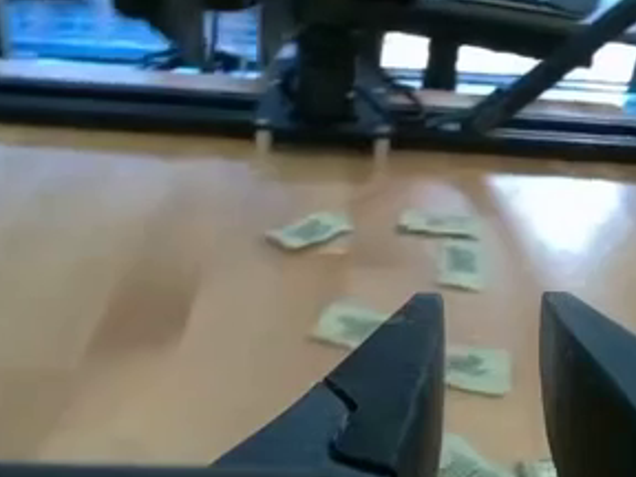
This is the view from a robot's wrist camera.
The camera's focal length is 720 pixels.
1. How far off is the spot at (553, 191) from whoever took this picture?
approx. 61.2 cm
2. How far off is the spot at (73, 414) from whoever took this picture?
approx. 36.6 cm
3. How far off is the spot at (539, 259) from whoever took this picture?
approx. 51.0 cm
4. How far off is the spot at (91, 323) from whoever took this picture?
approx. 42.8 cm
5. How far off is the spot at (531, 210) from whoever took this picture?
approx. 57.6 cm
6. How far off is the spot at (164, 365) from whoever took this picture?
approx. 40.0 cm
